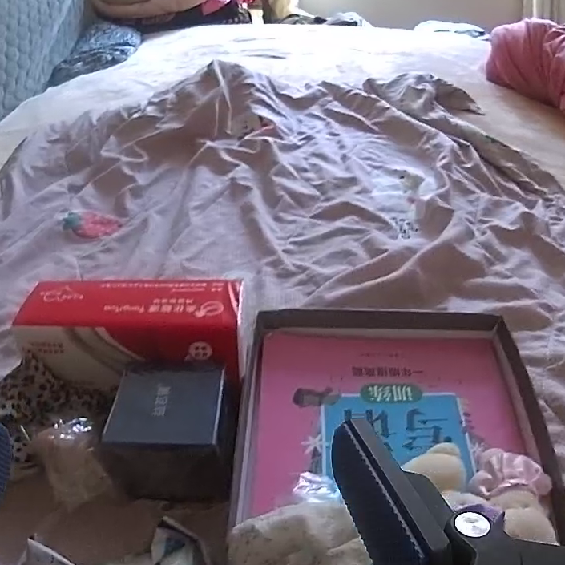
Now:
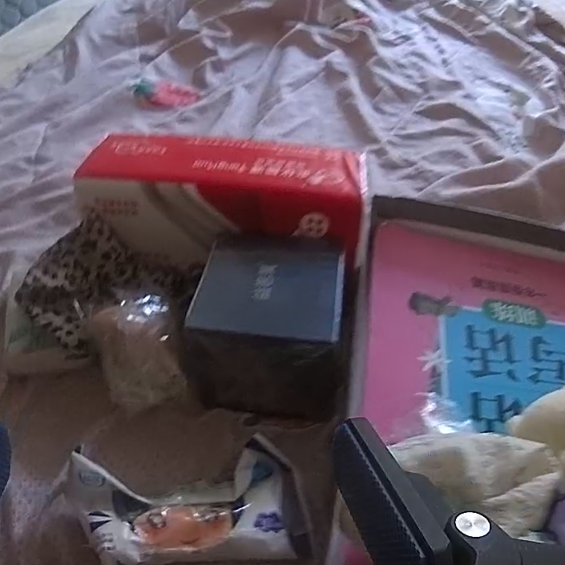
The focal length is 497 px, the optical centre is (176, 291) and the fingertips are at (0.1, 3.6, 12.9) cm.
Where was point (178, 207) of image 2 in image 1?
[94, 345]
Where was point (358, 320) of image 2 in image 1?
[242, 421]
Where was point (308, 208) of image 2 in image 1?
[194, 338]
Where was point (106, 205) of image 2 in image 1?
[39, 346]
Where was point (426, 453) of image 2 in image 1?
[278, 520]
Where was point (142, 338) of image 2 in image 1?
[73, 450]
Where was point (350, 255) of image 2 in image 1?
[232, 371]
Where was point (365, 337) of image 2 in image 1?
[250, 434]
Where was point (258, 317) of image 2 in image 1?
[157, 430]
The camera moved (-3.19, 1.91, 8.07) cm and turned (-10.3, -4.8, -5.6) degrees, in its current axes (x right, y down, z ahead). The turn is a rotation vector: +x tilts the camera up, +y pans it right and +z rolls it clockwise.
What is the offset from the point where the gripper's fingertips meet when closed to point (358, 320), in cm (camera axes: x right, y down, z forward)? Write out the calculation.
Match in image 1: (242, 421)
Lens distortion: too large to triangulate
Estimated depth: about 25.5 cm
Right of the camera: about 9.8 cm
Down from the camera: about 1.5 cm
From the fingertips = (right, down, depth) - fingertips = (9.8, 1.5, 25.5) - (0.1, 3.6, 12.9) = (9.7, -2.1, 12.6) cm
Between the fingers? no
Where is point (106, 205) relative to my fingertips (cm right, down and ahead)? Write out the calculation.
Match in image 1: (39, 346)
Lens distortion: too large to triangulate
Estimated depth: about 30.5 cm
Right of the camera = (x - centre x) * depth / focal length = (106 - 176) * 30.5 / 497 = -4.3 cm
Down from the camera = (y - centre y) * depth / focal length = (205 - 291) * 30.5 / 497 = -5.3 cm
From the fingertips = (right, down, depth) - fingertips = (-4.3, -5.3, 30.5) - (0.1, 3.6, 12.9) = (-4.4, -8.9, 17.6) cm
Between the fingers? no
